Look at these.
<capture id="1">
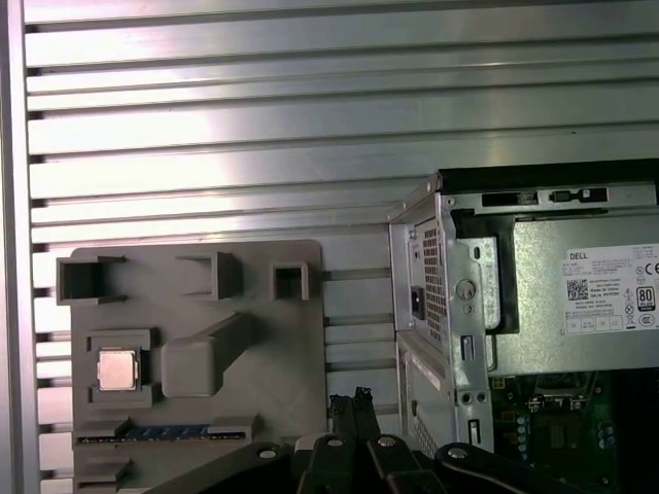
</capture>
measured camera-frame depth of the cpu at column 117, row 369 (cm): 33.8
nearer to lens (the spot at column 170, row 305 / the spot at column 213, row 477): spot at column 213, row 477
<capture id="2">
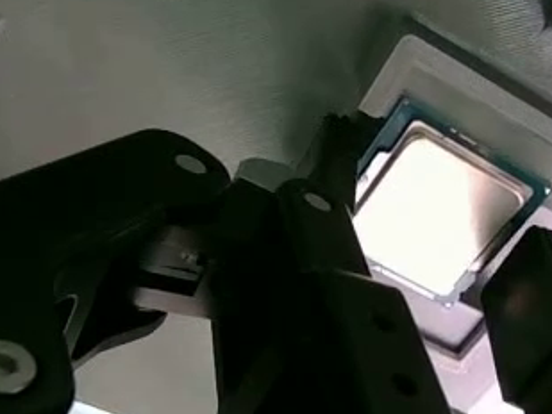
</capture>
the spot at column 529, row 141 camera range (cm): 13.9
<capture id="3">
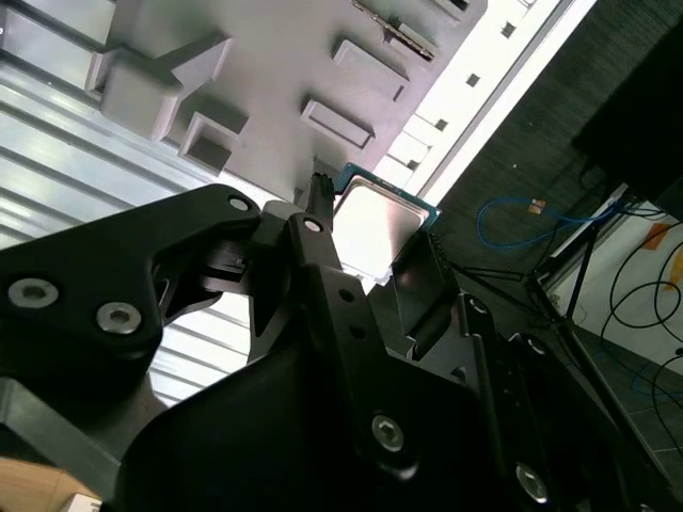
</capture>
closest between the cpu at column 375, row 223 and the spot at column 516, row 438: spot at column 516, row 438
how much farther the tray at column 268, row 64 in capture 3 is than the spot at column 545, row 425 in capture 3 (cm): 21.2
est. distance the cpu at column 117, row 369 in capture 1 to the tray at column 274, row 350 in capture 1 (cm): 13.1
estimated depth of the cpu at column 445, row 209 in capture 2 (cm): 14.4
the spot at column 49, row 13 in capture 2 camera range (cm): 14.9
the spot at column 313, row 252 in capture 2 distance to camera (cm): 9.9
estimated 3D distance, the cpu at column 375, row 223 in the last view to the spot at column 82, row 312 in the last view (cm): 10.2
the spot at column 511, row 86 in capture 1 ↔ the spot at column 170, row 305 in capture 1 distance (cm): 36.2
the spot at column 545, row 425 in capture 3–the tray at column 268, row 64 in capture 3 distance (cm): 29.5
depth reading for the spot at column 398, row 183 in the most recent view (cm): 37.0
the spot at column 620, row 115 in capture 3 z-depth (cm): 113.2
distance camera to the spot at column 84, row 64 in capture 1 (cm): 36.9
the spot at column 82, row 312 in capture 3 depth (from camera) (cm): 6.2
